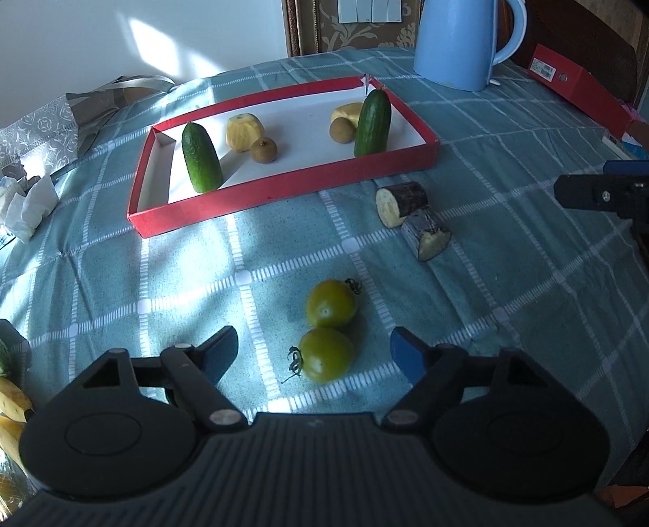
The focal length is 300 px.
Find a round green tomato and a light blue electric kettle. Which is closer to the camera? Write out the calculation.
Round green tomato: pixel (327, 352), depth ≈ 17.1 cm
Light blue electric kettle: pixel (456, 54), depth ≈ 39.2 cm
Comparison: 17.1 < 39.2
Answer: round green tomato
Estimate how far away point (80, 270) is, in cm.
24.7
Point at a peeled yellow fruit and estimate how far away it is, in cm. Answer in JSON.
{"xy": [244, 129], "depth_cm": 30.2}
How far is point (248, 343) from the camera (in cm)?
20.4
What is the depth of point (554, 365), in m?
0.17
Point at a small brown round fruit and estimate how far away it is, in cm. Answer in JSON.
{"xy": [264, 148], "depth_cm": 29.3}
